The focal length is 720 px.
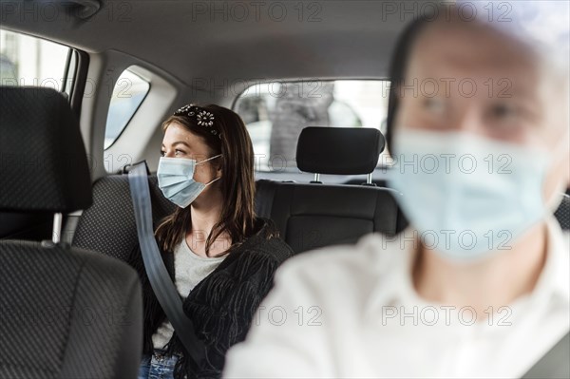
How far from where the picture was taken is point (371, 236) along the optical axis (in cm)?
87

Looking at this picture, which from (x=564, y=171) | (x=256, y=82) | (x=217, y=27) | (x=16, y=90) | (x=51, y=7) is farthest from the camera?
(x=256, y=82)

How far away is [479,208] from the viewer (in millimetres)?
711

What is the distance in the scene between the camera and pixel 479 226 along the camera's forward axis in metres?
0.71

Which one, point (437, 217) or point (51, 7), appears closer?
point (437, 217)

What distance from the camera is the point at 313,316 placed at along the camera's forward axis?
2.64 feet

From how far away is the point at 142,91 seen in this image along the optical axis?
8.43 ft

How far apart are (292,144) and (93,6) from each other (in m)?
0.98

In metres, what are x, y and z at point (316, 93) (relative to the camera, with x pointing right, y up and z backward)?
(0.12, 0.35, -2.67)

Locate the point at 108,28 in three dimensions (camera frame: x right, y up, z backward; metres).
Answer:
(-0.50, 0.45, -2.04)

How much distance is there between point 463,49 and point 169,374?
1.20 m

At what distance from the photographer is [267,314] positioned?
0.88 metres

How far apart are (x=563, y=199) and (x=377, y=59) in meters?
1.53

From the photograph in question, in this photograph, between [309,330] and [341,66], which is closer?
[309,330]

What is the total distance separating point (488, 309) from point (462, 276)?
43mm

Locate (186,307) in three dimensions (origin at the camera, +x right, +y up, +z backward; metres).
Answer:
(-0.23, -0.28, -1.73)

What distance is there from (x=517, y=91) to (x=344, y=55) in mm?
1771

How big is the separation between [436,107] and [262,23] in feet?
5.14

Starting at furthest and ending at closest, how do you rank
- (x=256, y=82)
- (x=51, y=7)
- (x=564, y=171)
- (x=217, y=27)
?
(x=256, y=82) → (x=217, y=27) → (x=51, y=7) → (x=564, y=171)

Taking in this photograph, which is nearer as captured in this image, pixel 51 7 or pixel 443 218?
pixel 443 218

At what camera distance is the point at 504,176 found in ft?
2.29

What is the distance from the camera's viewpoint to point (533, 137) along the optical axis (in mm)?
690

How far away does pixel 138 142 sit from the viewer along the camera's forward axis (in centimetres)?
264
